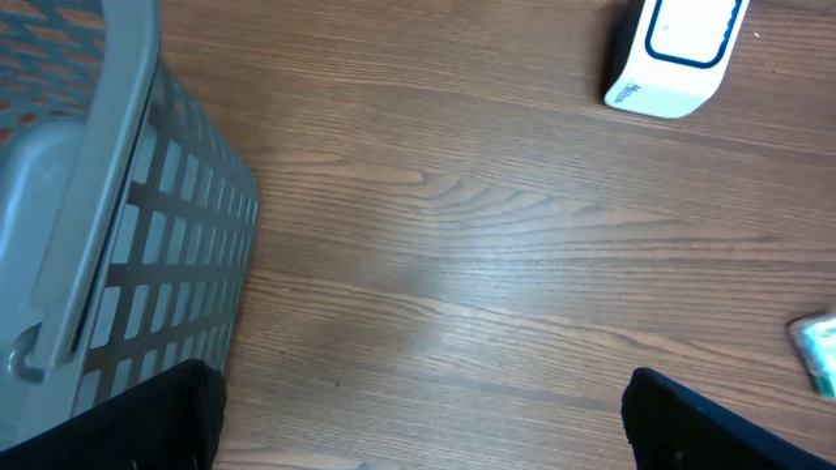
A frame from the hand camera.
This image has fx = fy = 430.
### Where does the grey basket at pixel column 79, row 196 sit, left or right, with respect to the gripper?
left

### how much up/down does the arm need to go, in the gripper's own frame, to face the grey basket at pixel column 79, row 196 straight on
1.0 inches up

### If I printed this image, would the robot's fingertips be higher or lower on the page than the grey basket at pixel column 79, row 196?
lower

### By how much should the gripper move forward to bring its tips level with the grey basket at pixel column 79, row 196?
approximately 2.2 inches

